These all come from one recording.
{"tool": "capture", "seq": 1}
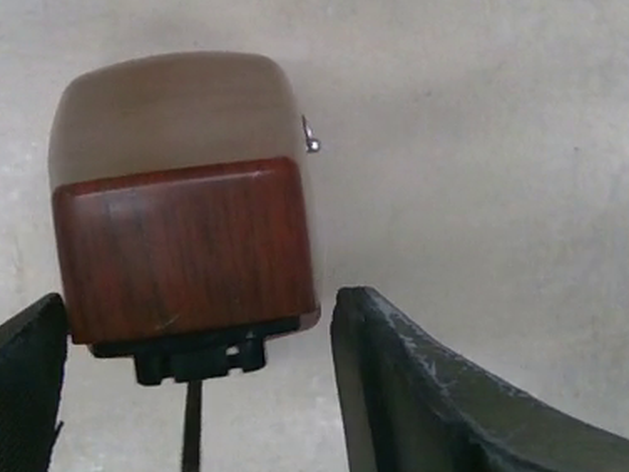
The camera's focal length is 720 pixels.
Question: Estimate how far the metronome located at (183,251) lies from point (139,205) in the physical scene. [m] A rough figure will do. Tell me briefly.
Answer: roughly 0.01 m

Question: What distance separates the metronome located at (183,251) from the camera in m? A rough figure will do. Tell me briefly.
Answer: 0.11 m or so.

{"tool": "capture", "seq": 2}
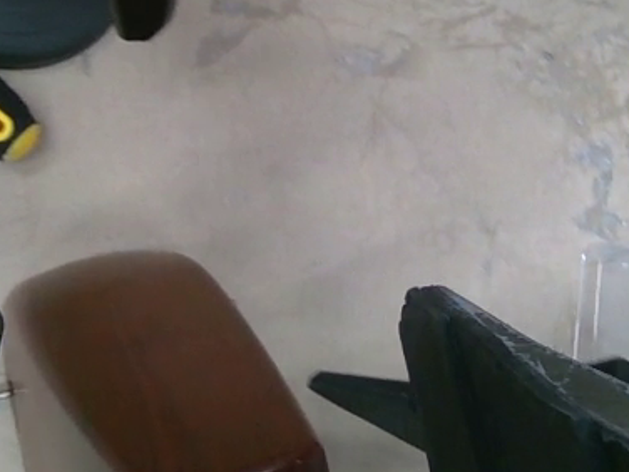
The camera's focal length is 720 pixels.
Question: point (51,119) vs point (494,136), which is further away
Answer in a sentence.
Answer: I think point (494,136).

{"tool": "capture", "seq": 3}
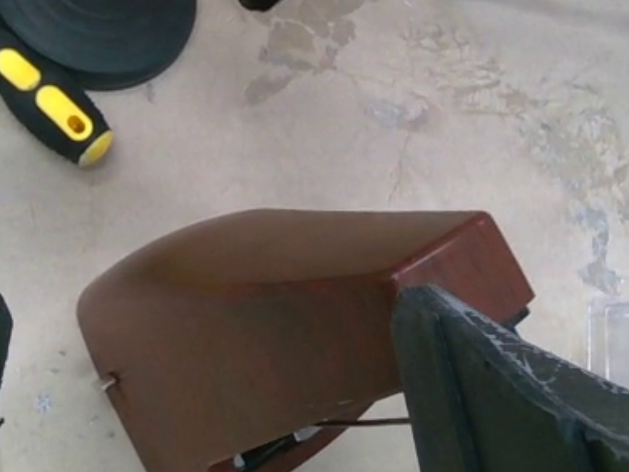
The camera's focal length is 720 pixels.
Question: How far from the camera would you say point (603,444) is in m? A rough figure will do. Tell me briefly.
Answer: Maybe 0.07 m.

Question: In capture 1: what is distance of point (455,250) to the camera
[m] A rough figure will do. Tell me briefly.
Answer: Estimated at 0.32 m.

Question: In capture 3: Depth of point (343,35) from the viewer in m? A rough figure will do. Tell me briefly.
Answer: About 0.42 m.

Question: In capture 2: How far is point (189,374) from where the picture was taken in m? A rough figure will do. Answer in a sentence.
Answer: I'd estimate 0.16 m.

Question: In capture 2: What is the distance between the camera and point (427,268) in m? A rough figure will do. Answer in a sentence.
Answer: The depth is 0.39 m.

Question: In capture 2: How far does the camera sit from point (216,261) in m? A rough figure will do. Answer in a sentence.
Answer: It's 0.34 m away.

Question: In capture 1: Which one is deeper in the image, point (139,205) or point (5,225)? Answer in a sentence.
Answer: I'd go with point (5,225).

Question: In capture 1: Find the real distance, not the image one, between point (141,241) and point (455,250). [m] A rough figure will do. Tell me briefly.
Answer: About 0.23 m.

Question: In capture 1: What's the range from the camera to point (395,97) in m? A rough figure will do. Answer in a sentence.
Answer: It's 0.31 m away.

